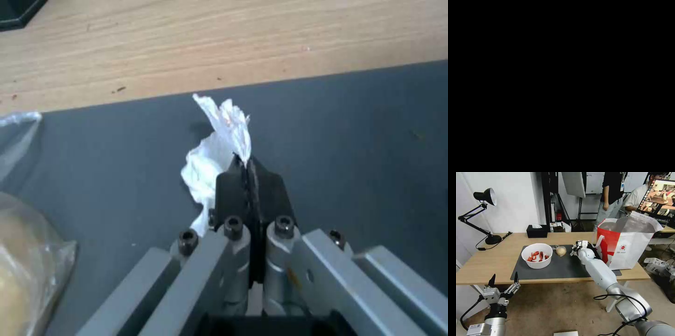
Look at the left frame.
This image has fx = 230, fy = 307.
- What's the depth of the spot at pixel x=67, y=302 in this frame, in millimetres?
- 111 millimetres, roughly.
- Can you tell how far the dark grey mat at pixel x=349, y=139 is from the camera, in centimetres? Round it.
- About 13 centimetres from the camera.
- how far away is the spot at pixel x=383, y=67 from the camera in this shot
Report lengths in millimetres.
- It's 160 millimetres away.
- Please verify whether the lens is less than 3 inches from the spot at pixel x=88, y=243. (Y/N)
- N
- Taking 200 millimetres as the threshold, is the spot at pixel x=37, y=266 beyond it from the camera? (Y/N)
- N
